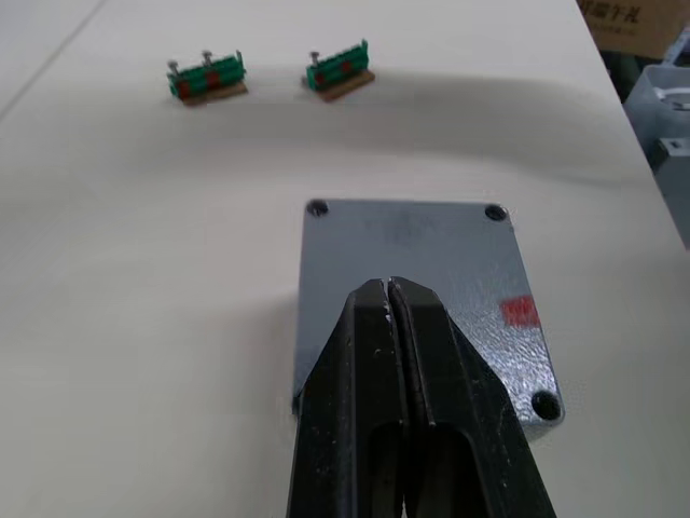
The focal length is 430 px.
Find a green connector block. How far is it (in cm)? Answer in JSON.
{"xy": [343, 65], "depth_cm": 27.4}
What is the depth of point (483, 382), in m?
0.07
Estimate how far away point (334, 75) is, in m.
0.27
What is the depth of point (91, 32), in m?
0.31
